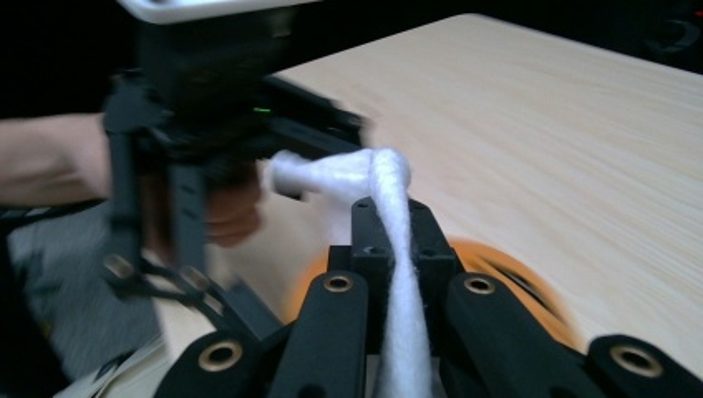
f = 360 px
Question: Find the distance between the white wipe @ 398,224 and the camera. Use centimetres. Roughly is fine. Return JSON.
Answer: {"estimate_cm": 9}

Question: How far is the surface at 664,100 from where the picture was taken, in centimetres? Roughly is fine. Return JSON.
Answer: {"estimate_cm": 38}

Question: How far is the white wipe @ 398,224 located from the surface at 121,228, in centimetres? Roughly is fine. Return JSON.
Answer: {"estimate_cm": 10}

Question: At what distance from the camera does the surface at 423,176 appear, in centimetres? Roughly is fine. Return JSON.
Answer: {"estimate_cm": 32}

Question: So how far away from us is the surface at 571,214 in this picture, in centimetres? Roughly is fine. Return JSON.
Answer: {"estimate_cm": 27}

